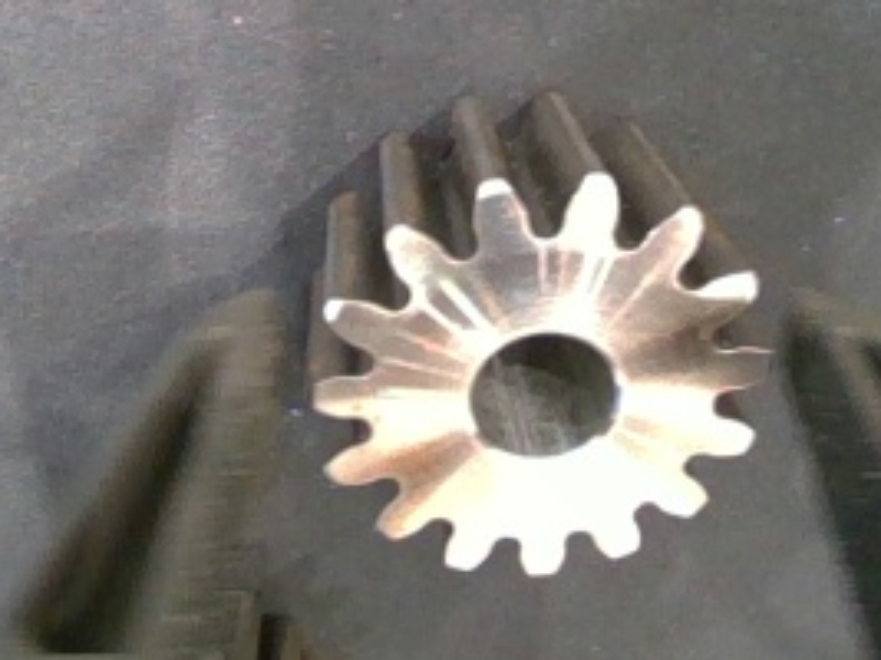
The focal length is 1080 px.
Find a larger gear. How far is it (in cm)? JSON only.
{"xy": [572, 295], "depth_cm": 10.3}
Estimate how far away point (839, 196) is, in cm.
13.9
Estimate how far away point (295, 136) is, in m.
0.13
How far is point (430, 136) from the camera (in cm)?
13.2
